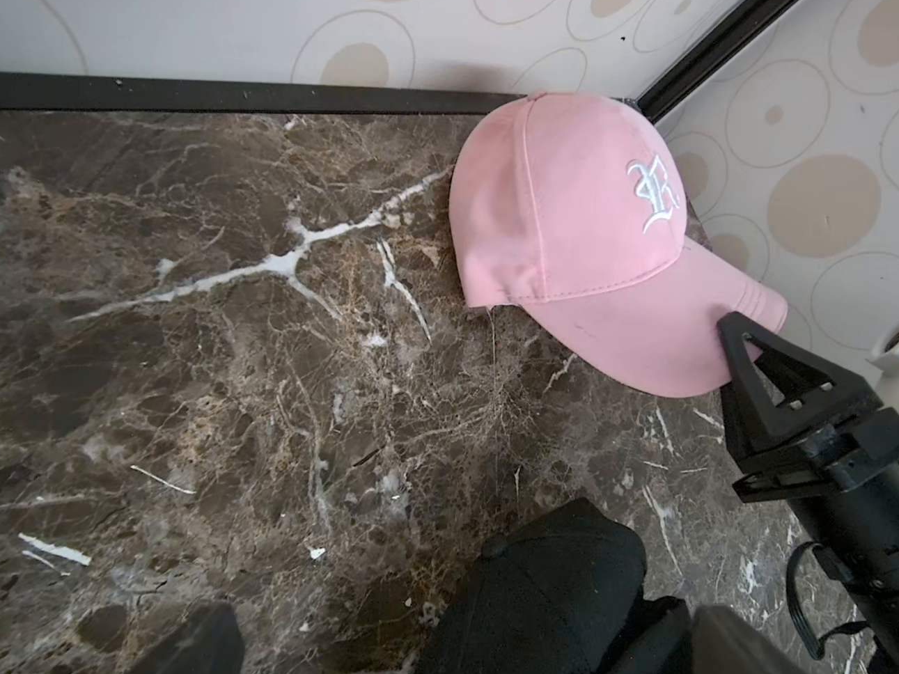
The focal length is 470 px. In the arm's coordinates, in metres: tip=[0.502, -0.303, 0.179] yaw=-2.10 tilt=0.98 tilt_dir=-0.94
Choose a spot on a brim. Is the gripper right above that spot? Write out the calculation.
Brim: pixel (642, 331)
Spot straight below the gripper: (285, 595)
Gap right in the picture ~ 0.189 m
Gap up in the picture ~ 0.145 m
Picture right, in the arm's axes = (cos(yaw), sin(yaw)) = (cos(-2.10), sin(-2.10)) = (-0.505, -0.863)
Picture up, in the arm's axes = (-sin(yaw), cos(yaw)) = (0.863, -0.505)
Move = gap right * picture right + gap up * picture up = 0.189 * (-0.505, -0.863) + 0.145 * (0.863, -0.505) = (0.030, -0.236) m
Target = tip + move = (0.502, -0.303) + (0.030, -0.236) = (0.532, -0.539) m
Distance to move = sqrt(0.030**2 + (-0.236)**2) = 0.238 m
Lined up (within 0.02 m)? 0.238 >= 0.02, so no
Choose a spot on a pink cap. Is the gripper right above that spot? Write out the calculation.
Pink cap: pixel (567, 202)
Spot straight below the gripper: (285, 595)
Gap right in the picture ~ 0.120 m
Gap up in the picture ~ 0.205 m
Picture right, in the arm's axes = (cos(yaw), sin(yaw)) = (cos(-2.10), sin(-2.10)) = (-0.505, -0.863)
Picture up, in the arm's axes = (-sin(yaw), cos(yaw)) = (0.863, -0.505)
Move = gap right * picture right + gap up * picture up = 0.120 * (-0.505, -0.863) + 0.205 * (0.863, -0.505) = (0.116, -0.207) m
Target = tip + move = (0.502, -0.303) + (0.116, -0.207) = (0.618, -0.510) m
Distance to move = sqrt(0.116**2 + (-0.207)**2) = 0.237 m
Lined up (within 0.02 m)? 0.237 >= 0.02, so no
